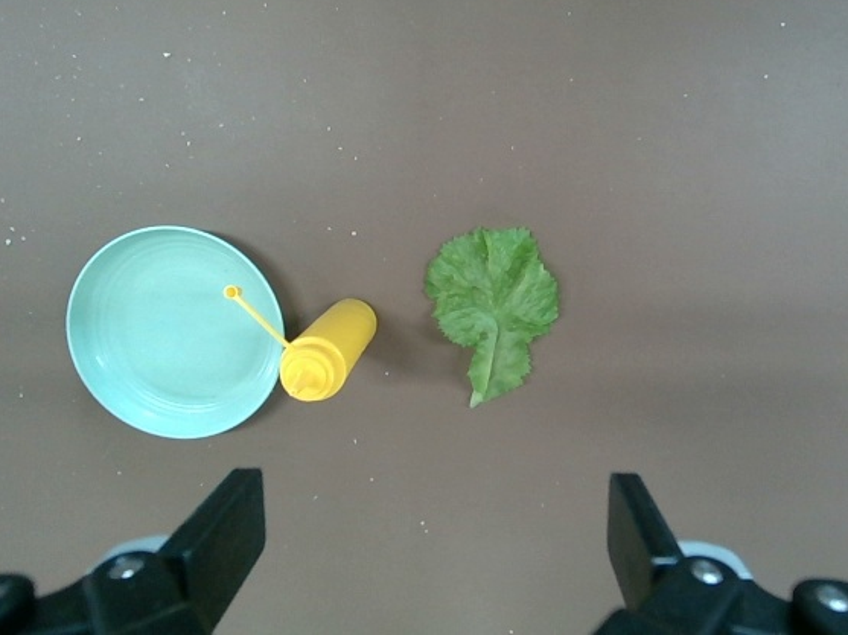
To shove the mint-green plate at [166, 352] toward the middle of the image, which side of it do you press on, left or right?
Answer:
left
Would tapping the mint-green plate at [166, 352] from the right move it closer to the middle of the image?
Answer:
no
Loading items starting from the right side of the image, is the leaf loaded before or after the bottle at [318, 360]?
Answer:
before
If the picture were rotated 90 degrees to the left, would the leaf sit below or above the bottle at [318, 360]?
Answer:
above
